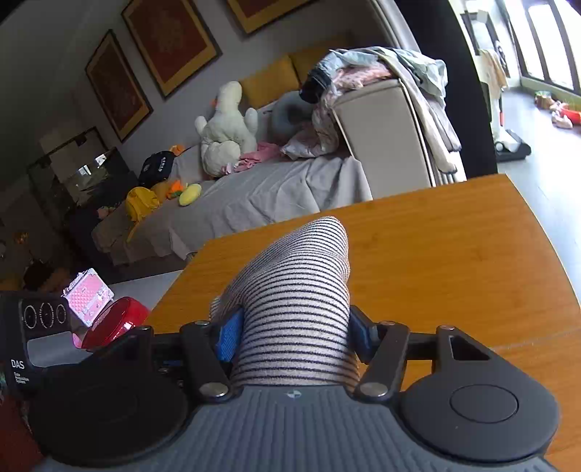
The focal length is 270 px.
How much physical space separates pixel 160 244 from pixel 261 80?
1.213 metres

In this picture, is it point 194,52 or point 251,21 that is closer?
point 251,21

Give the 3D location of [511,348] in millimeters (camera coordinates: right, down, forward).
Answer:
(160, 75, 140)

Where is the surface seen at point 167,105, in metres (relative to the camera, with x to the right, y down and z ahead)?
(-1.082, -1.198, 1.891)

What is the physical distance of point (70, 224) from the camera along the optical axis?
1.862 m

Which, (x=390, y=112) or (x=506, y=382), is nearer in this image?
(x=506, y=382)

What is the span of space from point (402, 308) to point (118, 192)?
2.899 metres

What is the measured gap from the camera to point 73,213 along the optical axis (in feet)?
6.363

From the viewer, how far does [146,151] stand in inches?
89.10

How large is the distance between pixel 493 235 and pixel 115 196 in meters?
2.932

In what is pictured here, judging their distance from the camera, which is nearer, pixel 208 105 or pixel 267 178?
pixel 267 178

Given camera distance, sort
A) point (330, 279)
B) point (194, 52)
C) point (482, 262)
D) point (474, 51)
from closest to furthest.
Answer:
point (330, 279) → point (482, 262) → point (474, 51) → point (194, 52)

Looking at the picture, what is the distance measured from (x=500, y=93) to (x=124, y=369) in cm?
184.9

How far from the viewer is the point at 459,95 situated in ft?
3.071

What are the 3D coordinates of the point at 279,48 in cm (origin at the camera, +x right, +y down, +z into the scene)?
(-9.3, -125.0, 137.3)

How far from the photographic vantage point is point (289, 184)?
991 mm

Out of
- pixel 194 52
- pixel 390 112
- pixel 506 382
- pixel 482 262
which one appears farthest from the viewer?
pixel 194 52

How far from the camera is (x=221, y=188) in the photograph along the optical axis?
4.384 feet

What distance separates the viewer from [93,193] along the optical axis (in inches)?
84.91

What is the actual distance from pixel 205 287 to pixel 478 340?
0.388m

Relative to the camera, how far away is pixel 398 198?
374 millimetres

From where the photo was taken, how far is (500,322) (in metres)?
0.161

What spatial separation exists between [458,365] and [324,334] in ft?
0.179
